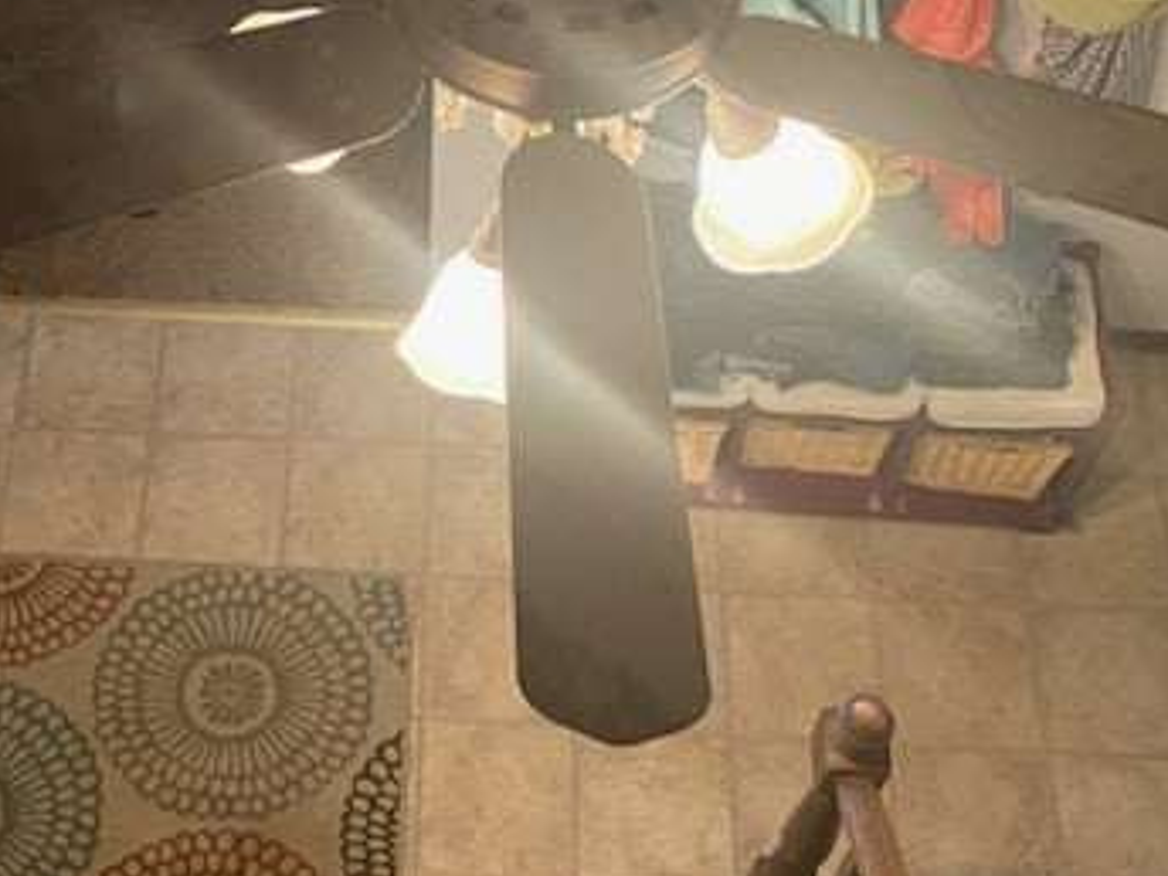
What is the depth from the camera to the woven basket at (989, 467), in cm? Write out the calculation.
Edges: (906, 464), (1068, 470)
Real size across the line of sight: about 32.8 cm
Size in the image = sqrt((1068 - 906)^2 + (470 - 464)^2) = 162 px
Focal length: about 2160 px
Distance from the camera = focal length * real size / size in the image = 2160 * 32.8 / 162 = 437.3 cm
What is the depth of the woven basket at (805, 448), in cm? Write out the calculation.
Edges: (734, 443), (889, 453)
Real size across the line of sight: about 31.4 cm
Size in the image = sqrt((889 - 734)^2 + (453 - 443)^2) = 155 px
Distance from the camera = focal length * real size / size in the image = 2160 * 31.4 / 155 = 437.6 cm
